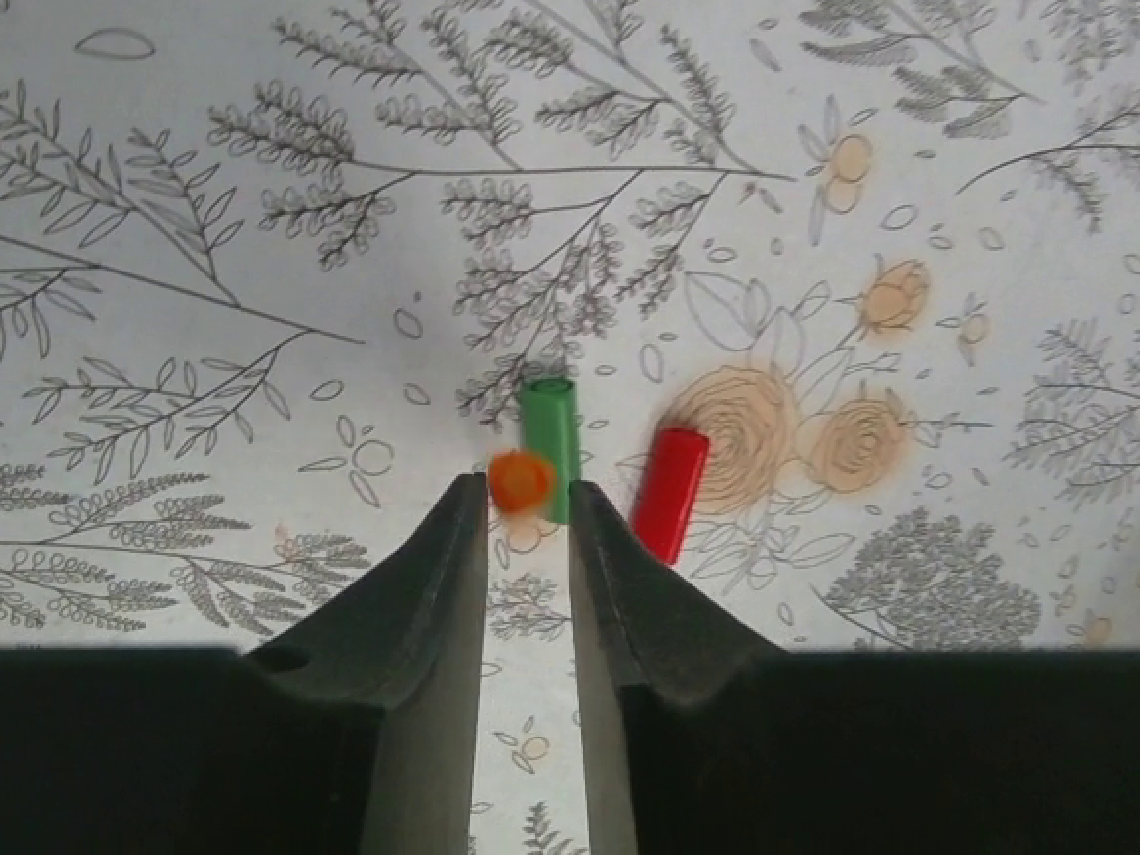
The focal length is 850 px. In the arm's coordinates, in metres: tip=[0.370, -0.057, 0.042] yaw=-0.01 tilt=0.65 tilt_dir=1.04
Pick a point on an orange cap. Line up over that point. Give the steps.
Orange cap: pixel (520, 470)
Going straight down, the gripper lands at: (474, 425)
Error right in the image ~ 0.009 m
Error up in the image ~ -0.011 m
Image right, in the arm's axes = (cos(yaw), sin(yaw)) = (cos(-0.01), sin(-0.01)) = (1.000, -0.010)
Image up, in the arm's axes = (-sin(yaw), cos(yaw)) = (0.010, 1.000)
Move = error right * image right + error up * image up = 0.009 * (1.000, -0.010) + (-0.011) * (0.010, 1.000) = (0.009, -0.011) m
New position = tip + move = (0.370, -0.057) + (0.009, -0.011) = (0.379, -0.068) m
Length of the move = sqrt(0.009**2 + (-0.011)**2) = 0.014 m
Already lined up (within 0.02 m)? 0.014 < 0.02, so yes
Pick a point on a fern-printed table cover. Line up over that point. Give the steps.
Fern-printed table cover: pixel (194, 184)
Going straight down, the gripper lands at: (474, 425)
Error right in the image ~ -0.051 m
Error up in the image ~ 0.051 m
Image right, in the arm's axes = (cos(yaw), sin(yaw)) = (cos(-0.01), sin(-0.01)) = (1.000, -0.010)
Image up, in the arm's axes = (-sin(yaw), cos(yaw)) = (0.010, 1.000)
Move = error right * image right + error up * image up = -0.051 * (1.000, -0.010) + 0.051 * (0.010, 1.000) = (-0.050, 0.052) m
New position = tip + move = (0.370, -0.057) + (-0.050, 0.052) = (0.320, -0.005) m
Length of the move = sqrt((-0.050)**2 + 0.052**2) = 0.072 m
Already lined up (within 0.02 m)? 0.072 >= 0.02, so no
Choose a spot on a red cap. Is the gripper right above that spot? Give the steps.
Red cap: pixel (678, 459)
Going straight down, the gripper lands at: (474, 425)
Error right in the image ~ 0.047 m
Error up in the image ~ -0.013 m
Image right, in the arm's axes = (cos(yaw), sin(yaw)) = (cos(-0.01), sin(-0.01)) = (1.000, -0.010)
Image up, in the arm's axes = (-sin(yaw), cos(yaw)) = (0.010, 1.000)
Move = error right * image right + error up * image up = 0.047 * (1.000, -0.010) + (-0.013) * (0.010, 1.000) = (0.047, -0.013) m
New position = tip + move = (0.370, -0.057) + (0.047, -0.013) = (0.417, -0.070) m
Length of the move = sqrt(0.047**2 + (-0.013)**2) = 0.049 m
Lined up (within 0.02 m)? 0.049 >= 0.02, so no
